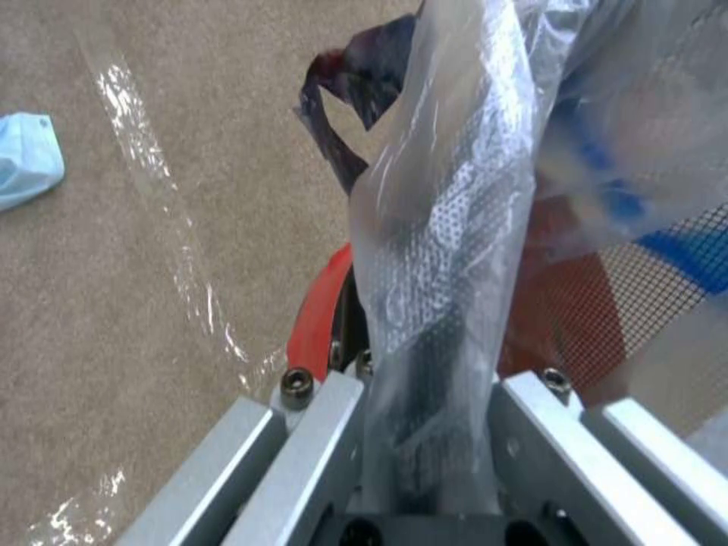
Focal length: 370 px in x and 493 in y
- depth of the bin at pixel (565, 302) (mm): 211
- the spot at pixel (83, 109) camera range (mm): 457
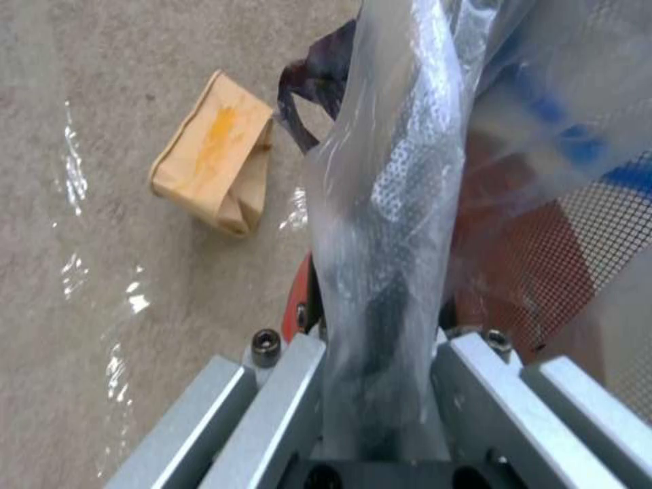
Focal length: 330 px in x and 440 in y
- depth of the brown carton at pixel (214, 152) (mm): 355
- the spot at pixel (610, 168) camera range (mm): 156
